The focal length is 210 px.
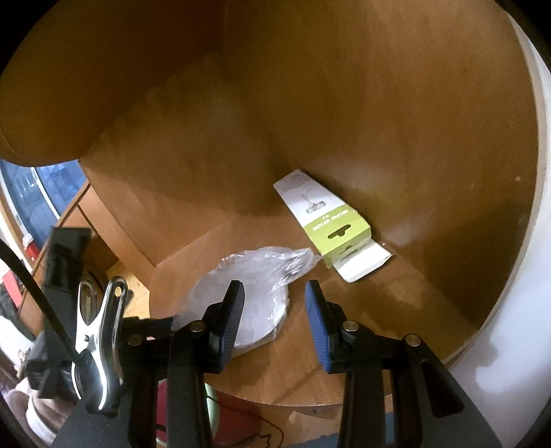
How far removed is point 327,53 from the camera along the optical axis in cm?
10.0

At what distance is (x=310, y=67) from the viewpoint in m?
0.13

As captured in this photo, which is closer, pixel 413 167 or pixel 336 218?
pixel 413 167

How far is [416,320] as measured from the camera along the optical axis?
0.12 metres

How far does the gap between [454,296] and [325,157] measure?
0.19m

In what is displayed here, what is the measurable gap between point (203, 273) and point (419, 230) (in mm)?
295

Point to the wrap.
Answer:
(261, 304)

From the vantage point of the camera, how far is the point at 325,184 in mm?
278

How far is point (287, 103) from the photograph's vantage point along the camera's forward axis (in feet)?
0.73

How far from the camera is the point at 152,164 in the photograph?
347 mm

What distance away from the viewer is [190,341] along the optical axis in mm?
68

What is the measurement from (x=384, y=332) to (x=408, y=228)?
79 millimetres

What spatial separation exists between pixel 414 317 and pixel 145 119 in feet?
1.57

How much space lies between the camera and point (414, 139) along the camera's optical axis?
0.09 metres

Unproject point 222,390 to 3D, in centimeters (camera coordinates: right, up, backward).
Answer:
(-4.8, -14.0, -14.4)

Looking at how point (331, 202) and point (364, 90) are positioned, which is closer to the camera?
point (364, 90)

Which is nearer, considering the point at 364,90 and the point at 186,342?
the point at 186,342

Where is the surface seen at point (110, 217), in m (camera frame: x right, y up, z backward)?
(-0.649, 0.055, -0.633)
